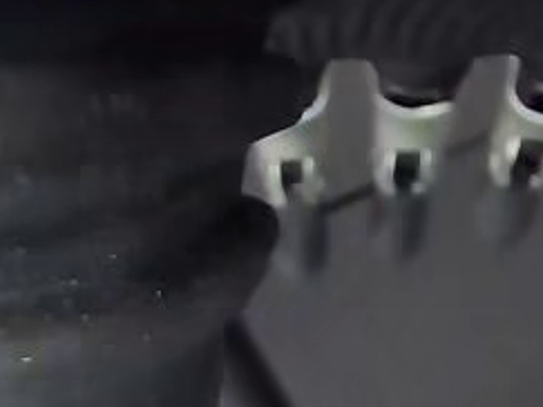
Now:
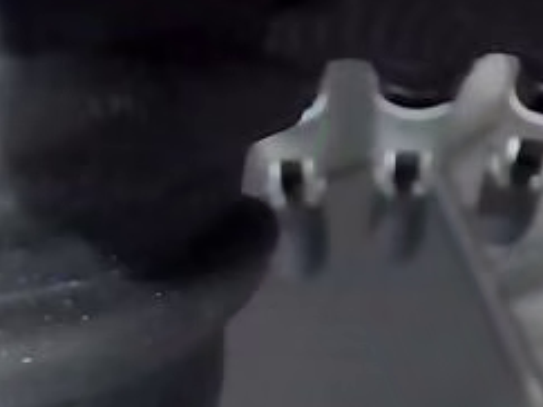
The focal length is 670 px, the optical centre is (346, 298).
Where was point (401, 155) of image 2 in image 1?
on the gripper
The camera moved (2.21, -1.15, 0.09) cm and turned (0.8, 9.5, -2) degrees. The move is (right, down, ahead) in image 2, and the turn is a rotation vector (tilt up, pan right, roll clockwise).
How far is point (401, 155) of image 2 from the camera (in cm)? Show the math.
Match in image 1: it moves with the camera, so can't triangulate
Estimated depth ≈ 15.1 cm
